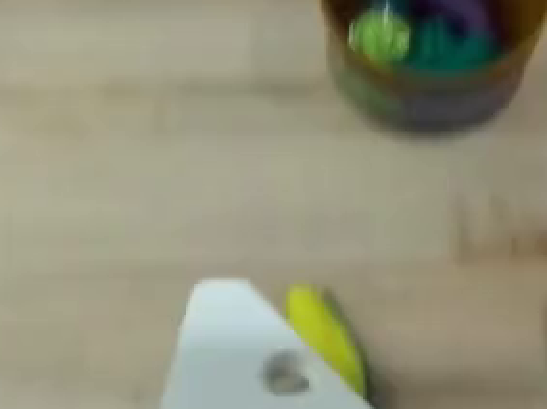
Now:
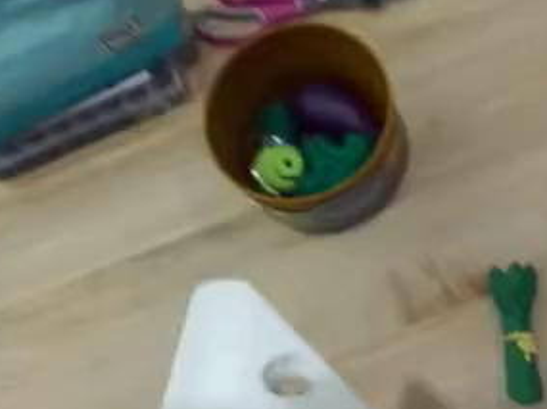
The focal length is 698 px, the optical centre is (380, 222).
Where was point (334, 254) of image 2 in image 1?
[401, 159]
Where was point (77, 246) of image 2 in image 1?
[108, 44]
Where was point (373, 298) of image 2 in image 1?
[430, 223]
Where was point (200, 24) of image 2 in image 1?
out of view
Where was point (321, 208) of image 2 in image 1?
[412, 98]
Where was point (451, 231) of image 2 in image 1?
[542, 183]
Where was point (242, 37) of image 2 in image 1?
out of view
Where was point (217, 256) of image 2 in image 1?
[266, 113]
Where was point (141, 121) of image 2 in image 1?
out of view
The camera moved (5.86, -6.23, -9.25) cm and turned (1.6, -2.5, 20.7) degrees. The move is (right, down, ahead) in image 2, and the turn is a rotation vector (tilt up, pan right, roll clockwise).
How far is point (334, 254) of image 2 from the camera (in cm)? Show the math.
Same point in image 1: (401, 159)
Lens distortion: small
Corrected for the turn = (401, 159) rotated by (-1.6, 2.5, -20.7) degrees = (411, 169)
Shift in y = 169 - 254 = -85 px
Pixels from centre = 169 - 222 = -53 px
Depth = (focal length * move down - pixels from centre * move ahead) / shift = (698 * (-6.23) - (-53) * (-9.25)) / (-85) = (-4348.54 - 490.25) / (-85) = -4838.79 / (-85) = 56.9 cm
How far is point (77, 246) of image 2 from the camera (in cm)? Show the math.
Same point in image 1: (108, 44)
Lens distortion: small
Corrected for the turn = (108, 44) rotated by (-1.6, 2.5, -20.7) degrees = (102, 167)
Shift in y = 167 - 246 = -79 px
Pixels from centre = 167 - 222 = -55 px
Depth = (focal length * move down - pixels from centre * move ahead) / shift = (698 * (-6.23) - (-55) * (-9.25)) / (-79) = (-4348.54 - 508.75) / (-79) = -4857.29 / (-79) = 61.5 cm
